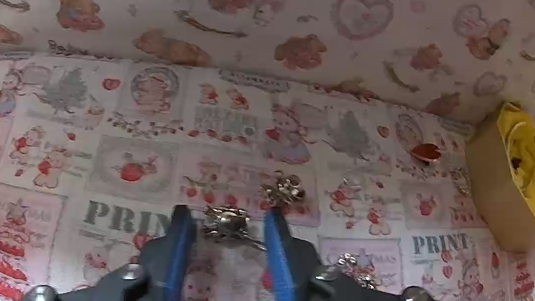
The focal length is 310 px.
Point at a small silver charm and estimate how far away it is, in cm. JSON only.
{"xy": [285, 190], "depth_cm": 15.0}
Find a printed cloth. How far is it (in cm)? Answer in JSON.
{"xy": [26, 170], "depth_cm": 13.2}
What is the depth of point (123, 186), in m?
0.136
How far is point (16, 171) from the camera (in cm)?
13.1
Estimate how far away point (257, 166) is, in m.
0.154
